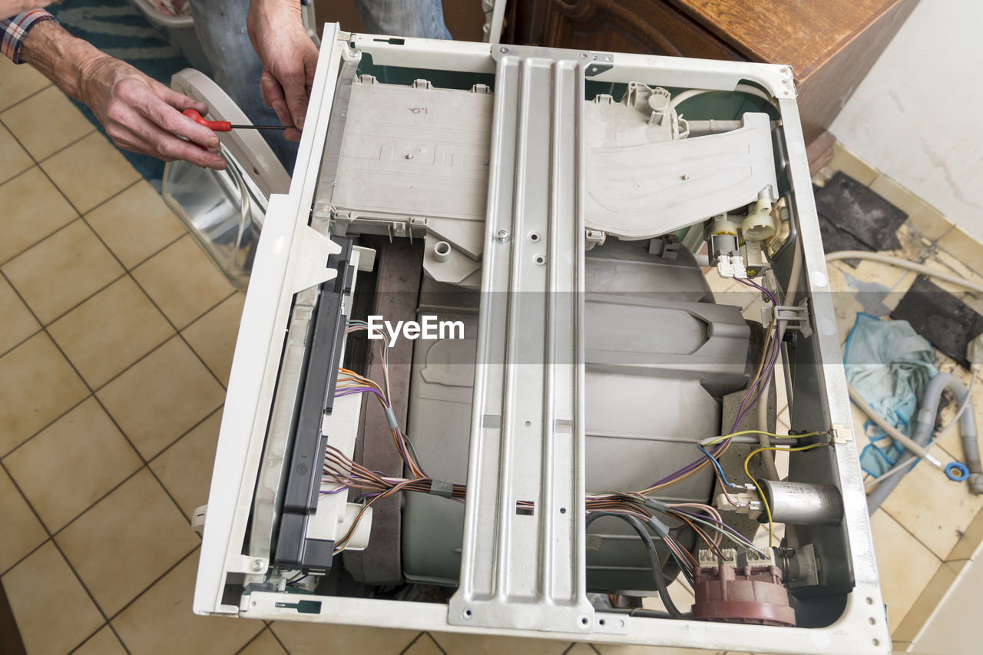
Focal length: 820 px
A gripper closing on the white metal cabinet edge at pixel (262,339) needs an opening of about 0.043 m.
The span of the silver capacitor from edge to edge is 0.040 m.
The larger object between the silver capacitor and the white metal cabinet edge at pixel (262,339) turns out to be the white metal cabinet edge.
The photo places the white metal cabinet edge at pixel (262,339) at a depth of 0.792 m.
